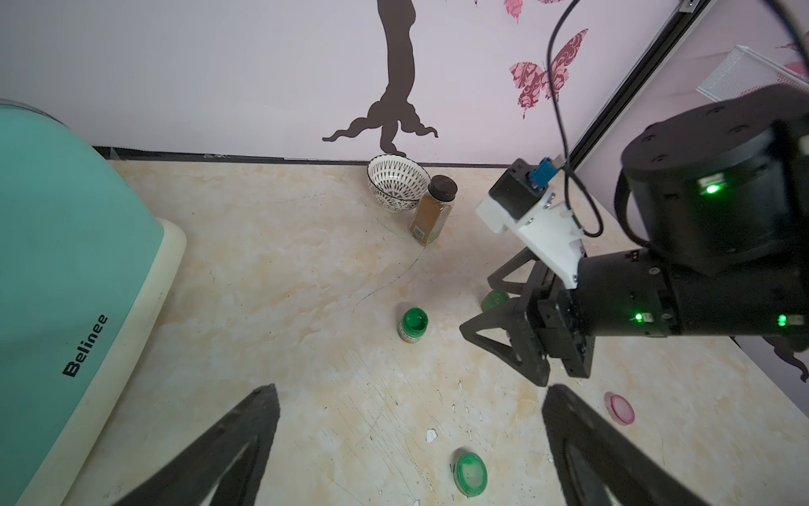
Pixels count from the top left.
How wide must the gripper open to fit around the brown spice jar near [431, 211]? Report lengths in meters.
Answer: 0.05 m
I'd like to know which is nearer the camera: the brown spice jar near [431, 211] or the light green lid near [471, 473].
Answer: the light green lid
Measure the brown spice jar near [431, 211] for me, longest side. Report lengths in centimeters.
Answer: 11 cm
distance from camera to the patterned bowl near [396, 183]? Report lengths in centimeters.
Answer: 52 cm
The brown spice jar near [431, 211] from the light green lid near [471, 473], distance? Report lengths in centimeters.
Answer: 30 cm
